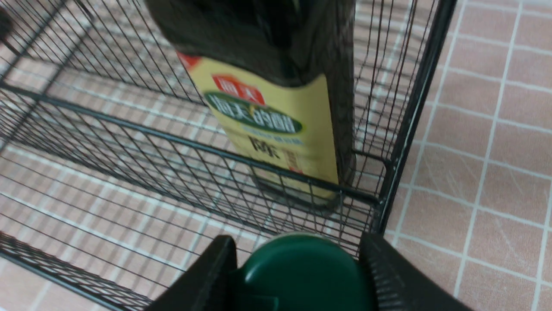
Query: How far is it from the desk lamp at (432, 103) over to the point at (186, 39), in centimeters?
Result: No desk lamp in view.
